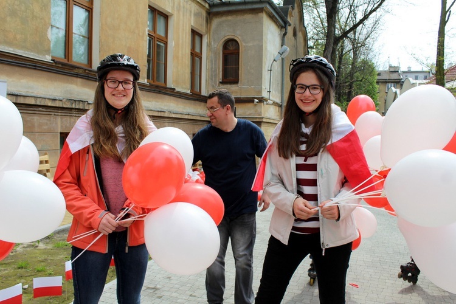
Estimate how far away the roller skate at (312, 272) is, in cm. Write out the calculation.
Endpoints: (309, 256), (313, 285)
Actual size ≈ 31.7 cm
Size in pixels = sqrt((313 - 309)^2 + (285 - 256)^2) = 29 px
Focal length ≈ 370 px
Distance from the camera = focal length * actual size / size in pixels = 370 * 31.7 / 29 = 404.4 cm
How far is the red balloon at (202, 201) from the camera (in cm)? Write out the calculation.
Endpoints: (177, 193), (223, 216)
Actual size ≈ 30.9 cm
Size in pixels = sqrt((223 - 177)^2 + (216 - 193)^2) = 51 px
Distance from the camera = focal length * actual size / size in pixels = 370 * 30.9 / 51 = 224.2 cm
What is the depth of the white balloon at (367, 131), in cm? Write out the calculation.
Endpoints: (357, 133), (383, 116)
Actual size ≈ 28.7 cm
Size in pixels = sqrt((383 - 357)^2 + (133 - 116)^2) = 31 px
Distance from the camera = focal length * actual size / size in pixels = 370 * 28.7 / 31 = 342.5 cm
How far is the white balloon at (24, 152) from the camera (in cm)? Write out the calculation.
Endpoints: (23, 135), (23, 170)
Actual size ≈ 19.0 cm
Size in pixels = 170 - 135 = 35 px
Distance from the camera = focal length * actual size / size in pixels = 370 * 19.0 / 35 = 200.9 cm
